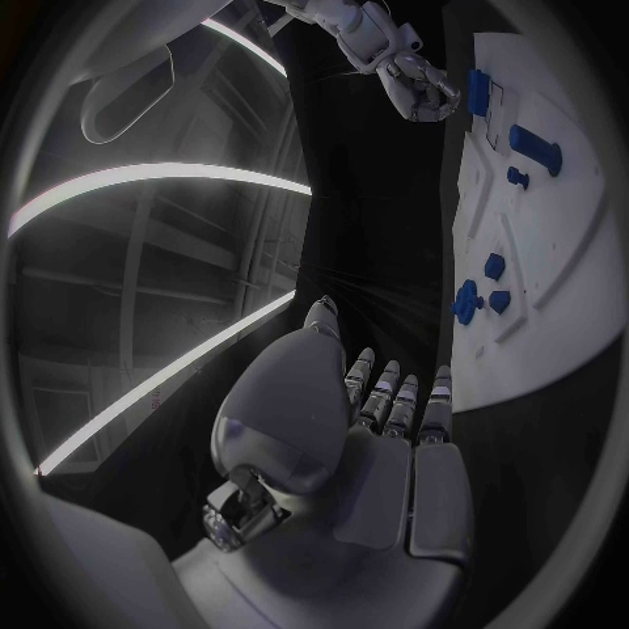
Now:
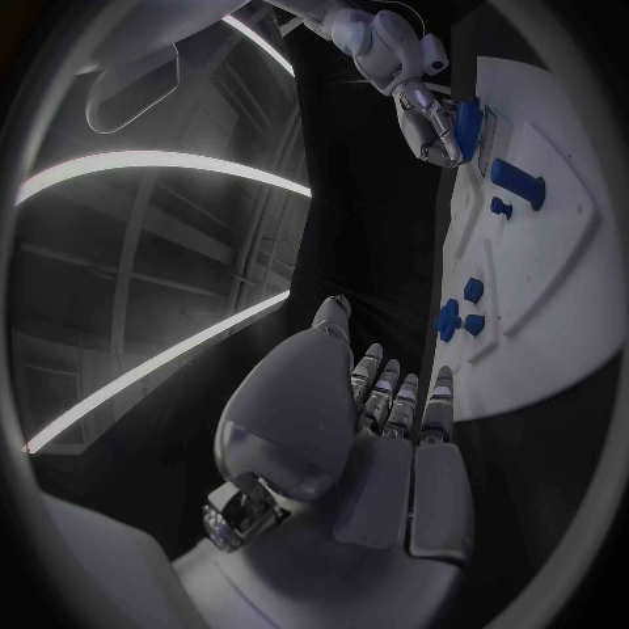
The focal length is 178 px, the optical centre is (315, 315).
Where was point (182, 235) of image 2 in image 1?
[185, 245]
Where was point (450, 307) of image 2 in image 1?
[467, 288]
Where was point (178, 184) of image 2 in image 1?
[177, 194]
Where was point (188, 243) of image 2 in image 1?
[190, 252]
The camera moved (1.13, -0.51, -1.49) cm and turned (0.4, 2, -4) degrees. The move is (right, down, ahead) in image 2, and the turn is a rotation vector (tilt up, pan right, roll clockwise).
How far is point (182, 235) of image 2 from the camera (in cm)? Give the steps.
Match in image 1: (185, 245)
Lens distortion: too large to triangulate
Estimated depth ≈ 169.5 cm
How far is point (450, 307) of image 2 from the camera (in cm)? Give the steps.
Match in image 1: (467, 288)
Lens distortion: too large to triangulate
Estimated depth ≈ 22.8 cm
